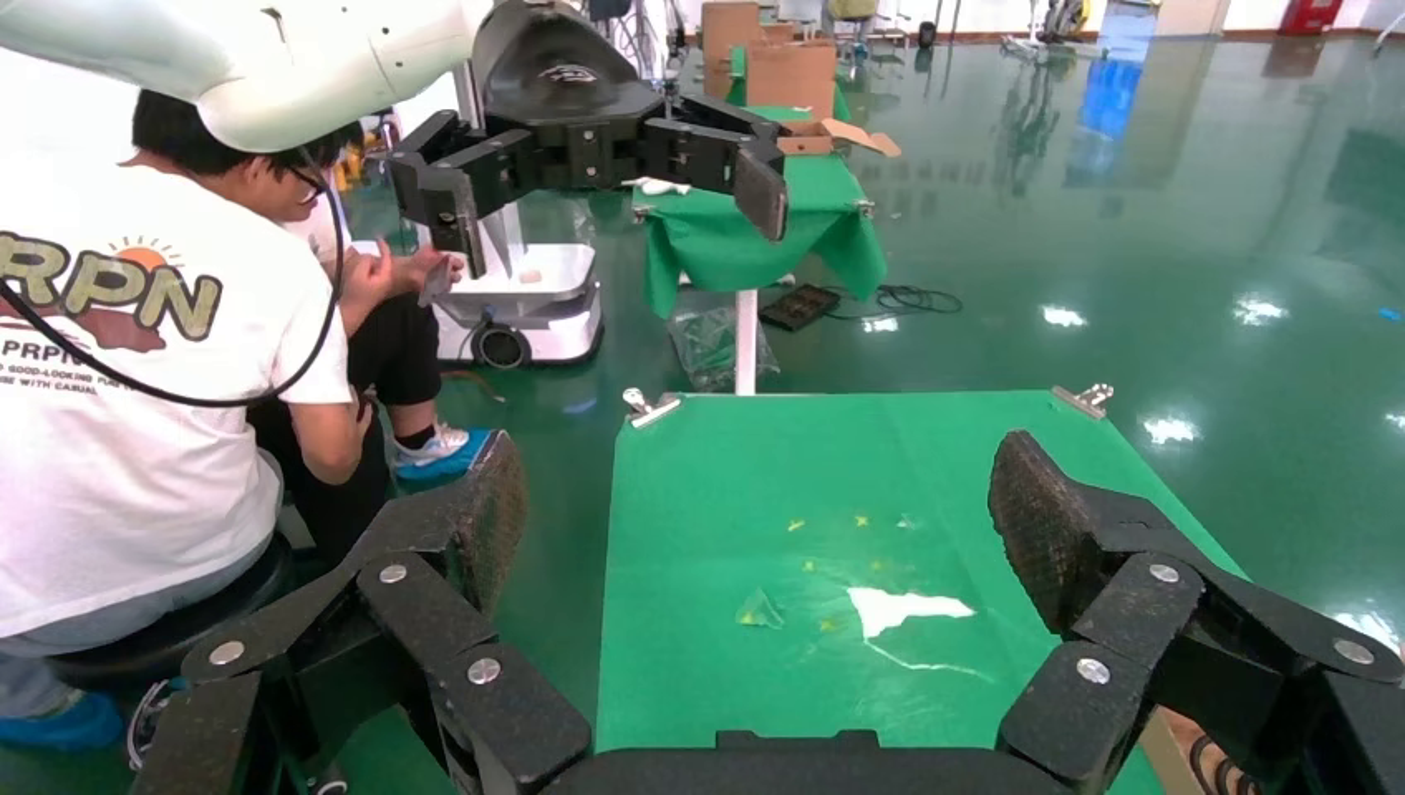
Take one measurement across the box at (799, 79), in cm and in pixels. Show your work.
True span ≈ 32.3 cm
Opposite edges: (746, 79), (834, 79)
Span in pixels = 834 − 746 = 88 px
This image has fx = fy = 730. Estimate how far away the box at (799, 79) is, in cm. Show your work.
Depth = focal length × true span ÷ span in pixels = 730 × 32.3 ÷ 88 = 267.9 cm
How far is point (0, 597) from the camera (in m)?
0.80
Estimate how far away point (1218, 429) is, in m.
1.97
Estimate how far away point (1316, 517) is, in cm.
168.2
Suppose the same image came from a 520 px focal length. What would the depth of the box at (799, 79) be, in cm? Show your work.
Depth = focal length × true span ÷ span in pixels = 520 × 32.3 ÷ 88 = 190.9 cm
